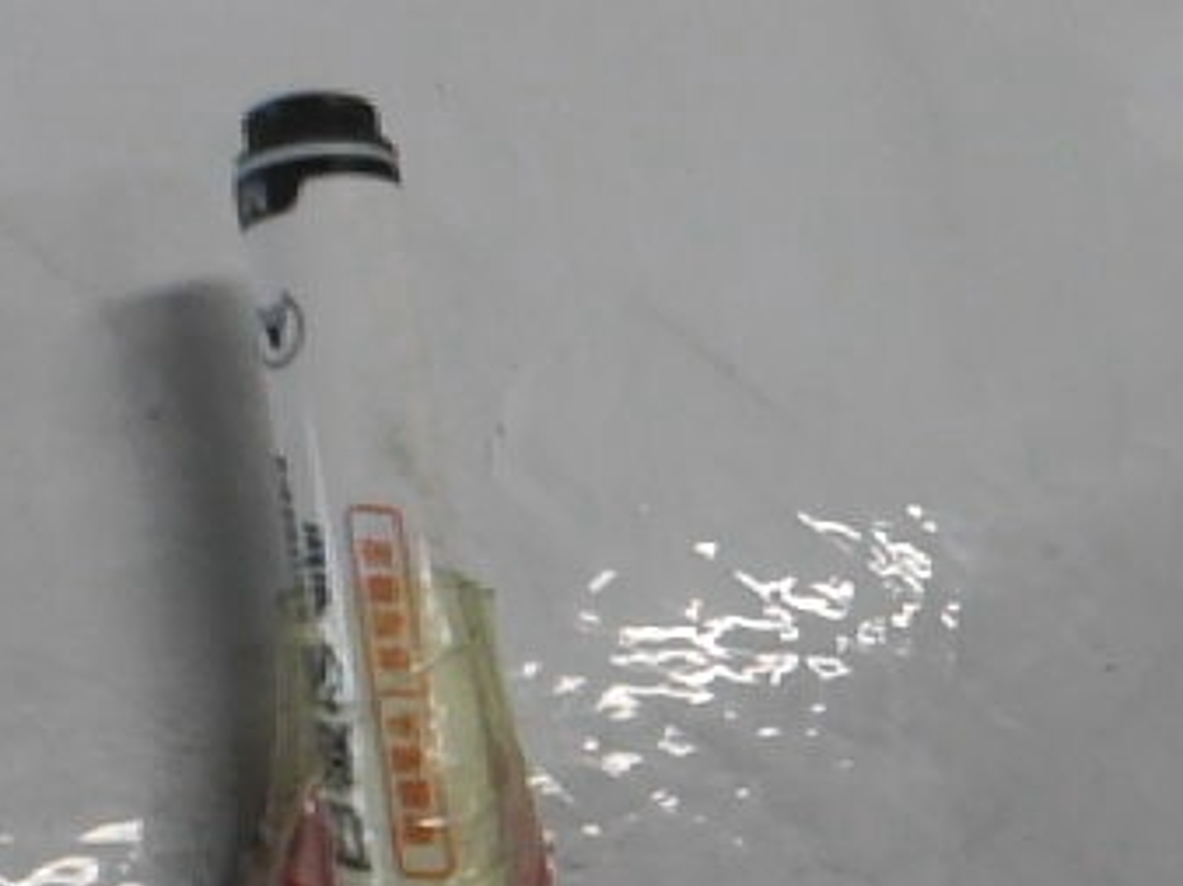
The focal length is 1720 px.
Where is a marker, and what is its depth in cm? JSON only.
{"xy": [386, 677], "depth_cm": 15.4}
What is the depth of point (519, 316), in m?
0.20
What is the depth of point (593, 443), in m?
0.20
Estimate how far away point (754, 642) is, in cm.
21.0
